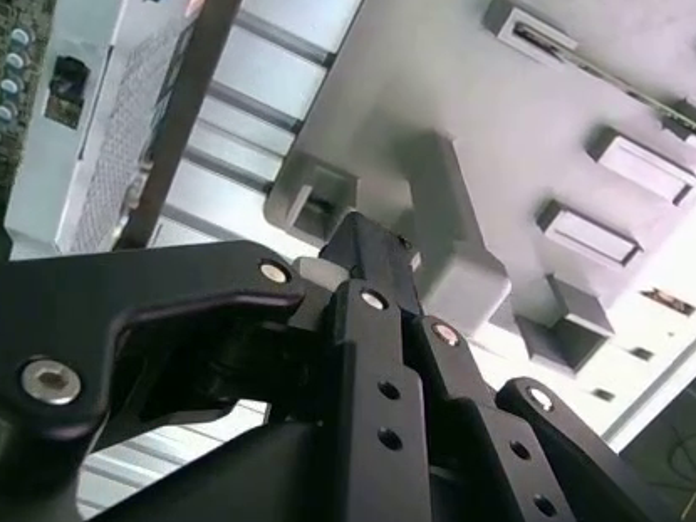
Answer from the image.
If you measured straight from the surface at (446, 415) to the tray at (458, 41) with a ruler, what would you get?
267 mm.
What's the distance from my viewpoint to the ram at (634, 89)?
343 mm.
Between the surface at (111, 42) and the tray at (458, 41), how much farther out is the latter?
158 mm.
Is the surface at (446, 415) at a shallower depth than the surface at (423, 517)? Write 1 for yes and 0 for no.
0
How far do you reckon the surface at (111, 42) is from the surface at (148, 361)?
113 mm.
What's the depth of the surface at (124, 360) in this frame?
93 mm.
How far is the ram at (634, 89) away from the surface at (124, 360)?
323 mm.
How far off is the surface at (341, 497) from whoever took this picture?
71 mm.
